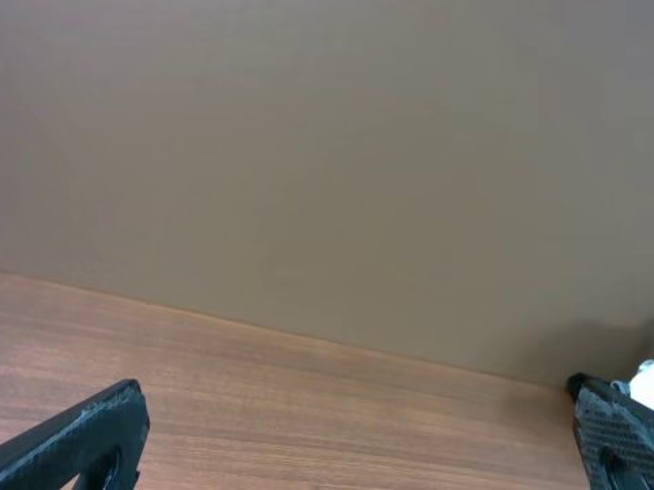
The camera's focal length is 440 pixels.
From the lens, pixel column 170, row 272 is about 620 millimeters away.
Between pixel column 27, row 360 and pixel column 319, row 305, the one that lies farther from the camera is pixel column 319, row 305.
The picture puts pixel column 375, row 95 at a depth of 545 millimeters.
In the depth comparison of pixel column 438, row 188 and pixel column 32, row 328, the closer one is pixel column 32, row 328.
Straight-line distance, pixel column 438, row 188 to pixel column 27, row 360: 504 millimeters.
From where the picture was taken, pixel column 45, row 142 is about 553 millimeters away.
